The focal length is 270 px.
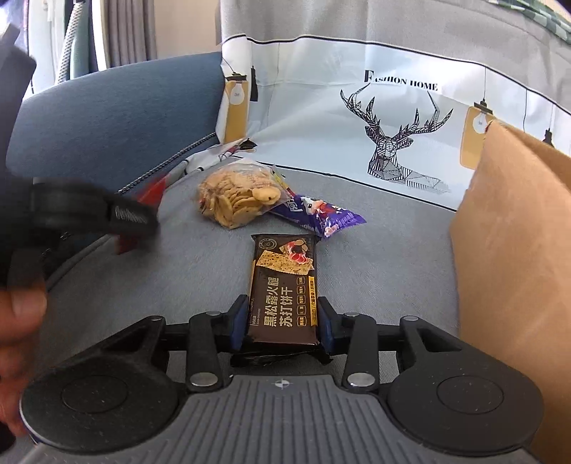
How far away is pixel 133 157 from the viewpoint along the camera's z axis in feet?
0.831

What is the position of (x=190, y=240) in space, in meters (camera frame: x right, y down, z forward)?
(-0.087, 0.001, 0.237)

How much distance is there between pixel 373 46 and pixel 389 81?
0.253ft

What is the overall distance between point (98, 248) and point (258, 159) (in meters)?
0.252

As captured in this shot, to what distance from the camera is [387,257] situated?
0.224 m

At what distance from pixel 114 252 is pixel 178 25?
813 mm

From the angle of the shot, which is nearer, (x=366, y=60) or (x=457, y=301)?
(x=457, y=301)

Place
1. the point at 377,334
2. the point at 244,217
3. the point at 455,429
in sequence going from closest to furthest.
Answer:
the point at 455,429
the point at 377,334
the point at 244,217

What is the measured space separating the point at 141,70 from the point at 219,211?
0.709 feet

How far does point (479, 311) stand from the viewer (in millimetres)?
142

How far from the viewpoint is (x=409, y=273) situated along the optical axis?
0.209 m

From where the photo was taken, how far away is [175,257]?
0.719 ft

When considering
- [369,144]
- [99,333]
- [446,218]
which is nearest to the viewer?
[99,333]

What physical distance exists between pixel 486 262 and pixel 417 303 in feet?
0.209

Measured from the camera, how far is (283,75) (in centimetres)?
41.6

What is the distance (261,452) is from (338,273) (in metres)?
0.180

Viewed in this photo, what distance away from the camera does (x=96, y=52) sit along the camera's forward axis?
42.3 cm

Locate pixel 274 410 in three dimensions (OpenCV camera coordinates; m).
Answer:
(-0.002, 0.036, 0.048)

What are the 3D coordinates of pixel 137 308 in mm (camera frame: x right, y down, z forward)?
(-111, 52, 175)

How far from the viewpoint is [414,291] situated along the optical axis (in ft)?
0.637

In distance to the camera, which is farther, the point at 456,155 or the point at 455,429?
the point at 456,155

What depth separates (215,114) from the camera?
368 millimetres
